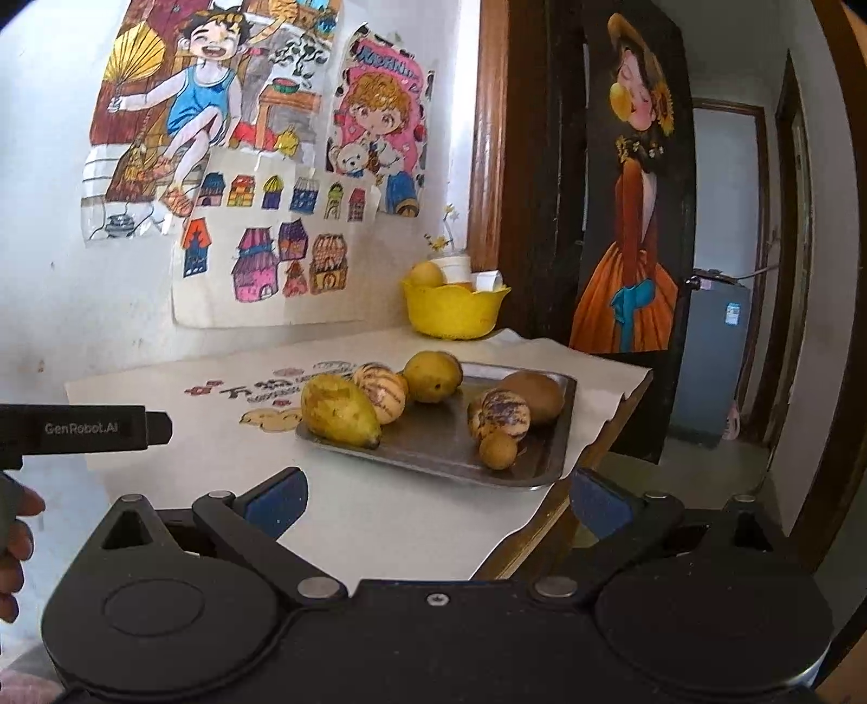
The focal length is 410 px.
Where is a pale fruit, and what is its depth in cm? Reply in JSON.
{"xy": [426, 274], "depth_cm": 68.0}
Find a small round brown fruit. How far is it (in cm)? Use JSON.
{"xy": [498, 450], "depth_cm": 27.3}
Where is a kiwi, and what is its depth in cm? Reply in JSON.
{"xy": [543, 394], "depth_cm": 34.1}
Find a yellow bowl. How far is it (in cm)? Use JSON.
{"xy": [450, 311], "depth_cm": 69.6}
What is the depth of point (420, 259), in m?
0.838
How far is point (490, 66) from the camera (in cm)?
71.0
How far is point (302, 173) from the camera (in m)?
0.557
